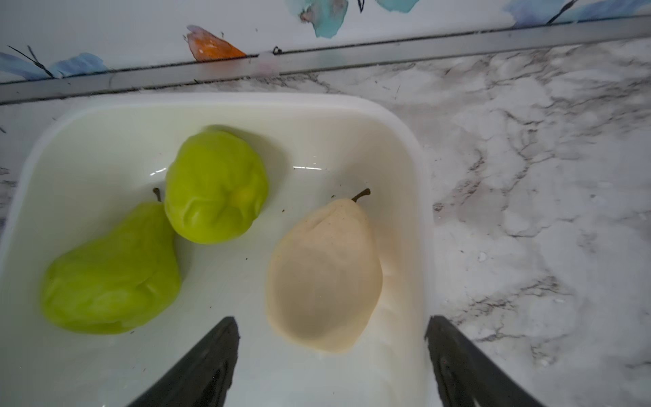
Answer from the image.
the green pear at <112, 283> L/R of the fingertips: Left
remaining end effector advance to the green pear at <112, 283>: 0.039 metres
